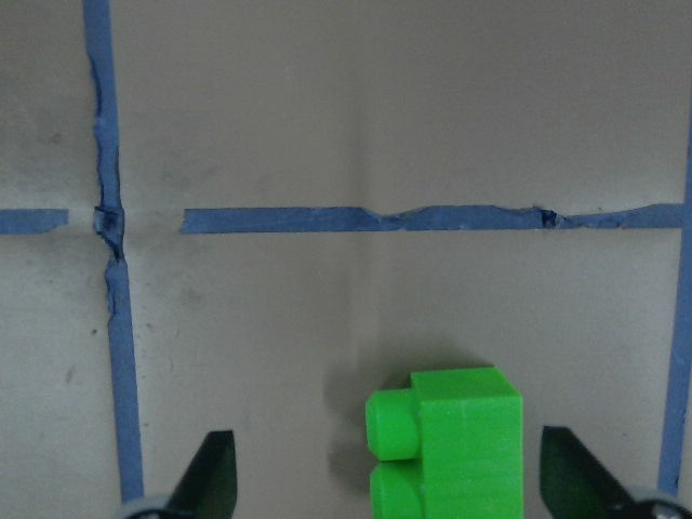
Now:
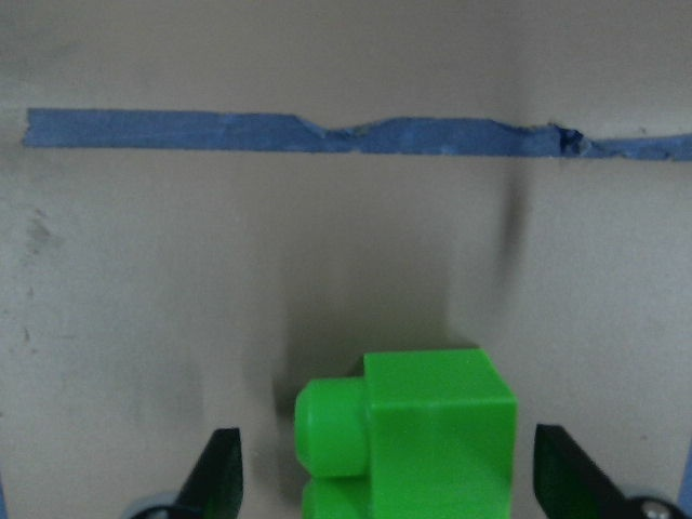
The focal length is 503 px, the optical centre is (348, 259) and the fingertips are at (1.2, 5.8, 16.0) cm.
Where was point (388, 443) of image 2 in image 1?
[433, 433]
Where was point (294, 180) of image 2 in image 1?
[360, 250]
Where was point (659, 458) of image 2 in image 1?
[638, 452]
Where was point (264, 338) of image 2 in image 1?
[338, 363]
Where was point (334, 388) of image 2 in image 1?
[393, 396]
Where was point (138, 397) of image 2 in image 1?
[248, 409]
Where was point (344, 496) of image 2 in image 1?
[401, 476]
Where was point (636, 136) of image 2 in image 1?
[594, 213]
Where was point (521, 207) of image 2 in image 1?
[518, 264]
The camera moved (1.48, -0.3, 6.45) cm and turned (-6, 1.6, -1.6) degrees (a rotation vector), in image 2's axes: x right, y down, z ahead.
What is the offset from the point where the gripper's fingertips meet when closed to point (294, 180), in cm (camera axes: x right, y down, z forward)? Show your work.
In image 1: (360, 250)
Lens distortion: small
Without the rotation = (360, 250) rotated by (6, -1.6, 1.6) degrees = (347, 197)
Shift in x = 347 − 294 = 53 px
Pixels from centre = 347 − 348 = -1 px
Depth = (focal length × move right − pixels from centre × move ahead) / shift = (503 × 1.48 − (-1) × 6.45) / 53 = (744.44 − (-6.45)) / 53 = 750.89 / 53 = 14.2 cm
Right of the camera = (x − centre x) × depth / focal length = (294 − 348) × 14.2 / 503 = -1.5 cm
Down from the camera = (y − centre y) × depth / focal length = (180 − 259) × 14.2 / 503 = -2.2 cm
From the fingertips = (right, down, depth) − fingertips = (-1.5, -2.2, 14.2) − (1.2, 5.8, 16.0) = (-2.7, -8.0, -1.8) cm
If I closed now, would that point be between the fingertips? no
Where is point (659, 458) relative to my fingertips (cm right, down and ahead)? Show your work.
In image 1: (638, 452)
Lens distortion: small
Without the rotation = (638, 452) rotated by (6, -1.6, 1.6) degrees = (606, 399)
Shift in y = 399 − 458 = -59 px
Pixels from centre = 399 − 259 = 140 px
Depth = (focal length × move down − pixels from centre × move ahead) / shift = (503 × (-0.3) − 140 × 6.45) / (-59) = (-150.9 − 903) / (-59) = -1053.9 / (-59) = 17.9 cm
Right of the camera = (x − centre x) × depth / focal length = (659 − 348) × 17.9 / 503 = 11.1 cm
Down from the camera = (y − centre y) × depth / focal length = (458 − 259) × 17.9 / 503 = 7.1 cm
From the fingertips = (right, down, depth) − fingertips = (11.1, 7.1, 17.9) − (1.2, 5.8, 16.0) = (9.9, 1.3, 1.9) cm
If I closed now, would that point be between the fingertips? no
